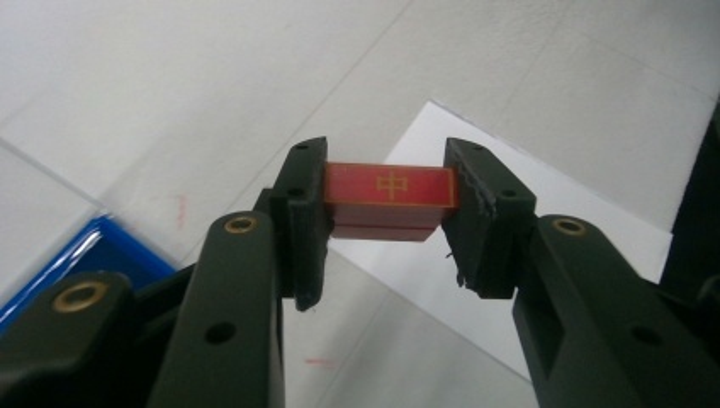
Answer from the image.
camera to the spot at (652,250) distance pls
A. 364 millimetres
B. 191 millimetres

B

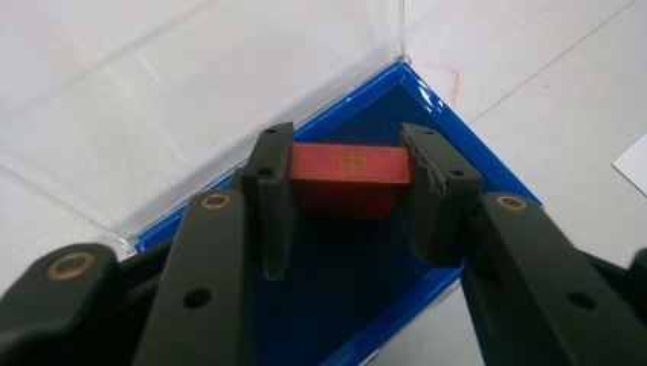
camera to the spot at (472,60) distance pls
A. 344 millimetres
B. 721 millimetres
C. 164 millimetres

C

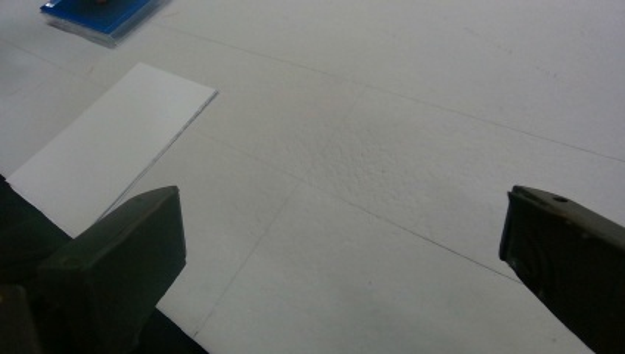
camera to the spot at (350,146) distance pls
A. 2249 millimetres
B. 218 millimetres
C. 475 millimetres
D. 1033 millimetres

B

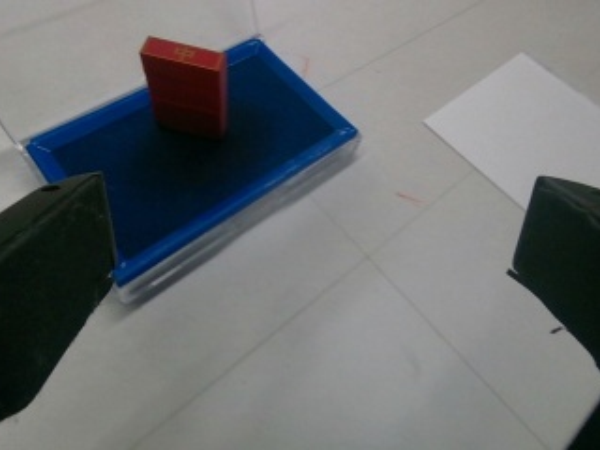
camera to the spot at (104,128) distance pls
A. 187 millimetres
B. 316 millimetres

A

